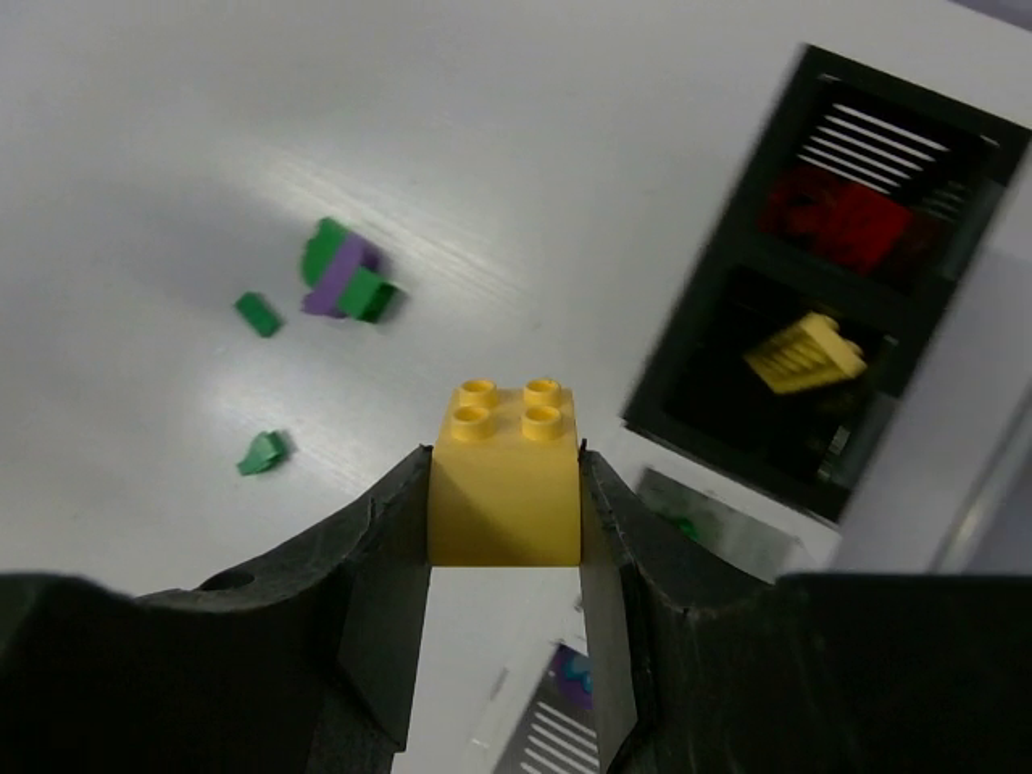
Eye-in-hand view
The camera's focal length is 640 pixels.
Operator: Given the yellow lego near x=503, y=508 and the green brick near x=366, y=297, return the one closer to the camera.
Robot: The yellow lego
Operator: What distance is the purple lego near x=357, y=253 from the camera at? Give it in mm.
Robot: 415 millimeters
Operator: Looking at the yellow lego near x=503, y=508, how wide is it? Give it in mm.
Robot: 31 millimeters
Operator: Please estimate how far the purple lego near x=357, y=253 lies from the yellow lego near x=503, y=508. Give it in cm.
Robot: 32.5 centimeters
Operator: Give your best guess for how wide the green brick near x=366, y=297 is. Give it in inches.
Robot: 1.2 inches
